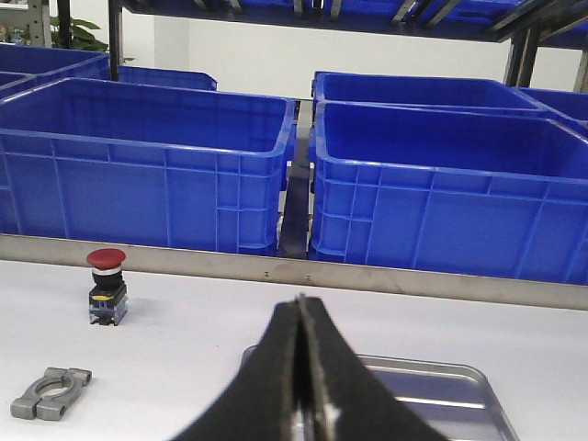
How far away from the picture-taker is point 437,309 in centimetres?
57.5

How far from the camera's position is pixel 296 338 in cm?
9.2

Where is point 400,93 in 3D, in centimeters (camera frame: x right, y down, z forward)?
(26.2, -28.0, 109.0)

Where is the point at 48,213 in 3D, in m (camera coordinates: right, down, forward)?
(-0.322, 0.005, 0.605)

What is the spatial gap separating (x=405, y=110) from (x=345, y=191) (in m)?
0.320

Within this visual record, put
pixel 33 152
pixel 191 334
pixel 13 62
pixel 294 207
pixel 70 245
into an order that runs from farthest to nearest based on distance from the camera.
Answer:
pixel 13 62 → pixel 294 207 → pixel 70 245 → pixel 33 152 → pixel 191 334

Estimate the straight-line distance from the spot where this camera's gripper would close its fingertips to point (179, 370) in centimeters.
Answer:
35.0

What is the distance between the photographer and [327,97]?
110.3cm

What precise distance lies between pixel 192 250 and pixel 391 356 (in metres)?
0.288

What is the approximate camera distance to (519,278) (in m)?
0.599

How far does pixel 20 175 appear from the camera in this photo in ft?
1.905

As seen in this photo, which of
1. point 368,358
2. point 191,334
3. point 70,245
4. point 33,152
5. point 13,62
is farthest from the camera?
point 13,62

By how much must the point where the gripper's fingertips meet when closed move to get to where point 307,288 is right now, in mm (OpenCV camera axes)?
(18, 72, 479)

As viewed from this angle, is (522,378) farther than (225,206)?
No

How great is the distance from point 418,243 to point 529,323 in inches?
6.33

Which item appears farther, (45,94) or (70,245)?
(45,94)

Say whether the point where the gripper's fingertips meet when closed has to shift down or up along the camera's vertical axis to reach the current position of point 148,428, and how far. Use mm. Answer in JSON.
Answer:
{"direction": "down", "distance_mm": 141}

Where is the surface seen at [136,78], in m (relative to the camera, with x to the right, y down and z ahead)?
(-0.727, -0.618, 2.141)

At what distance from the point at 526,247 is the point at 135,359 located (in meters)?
0.480

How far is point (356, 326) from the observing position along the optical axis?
52.2 cm

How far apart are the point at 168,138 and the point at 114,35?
1.613 metres

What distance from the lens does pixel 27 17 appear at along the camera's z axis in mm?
1586

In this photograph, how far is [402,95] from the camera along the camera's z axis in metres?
1.090

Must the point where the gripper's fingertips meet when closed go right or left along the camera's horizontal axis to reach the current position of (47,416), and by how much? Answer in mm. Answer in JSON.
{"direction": "left", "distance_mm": 194}

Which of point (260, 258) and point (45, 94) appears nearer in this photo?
point (260, 258)

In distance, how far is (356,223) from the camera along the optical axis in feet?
1.903

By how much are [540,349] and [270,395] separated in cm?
53.3
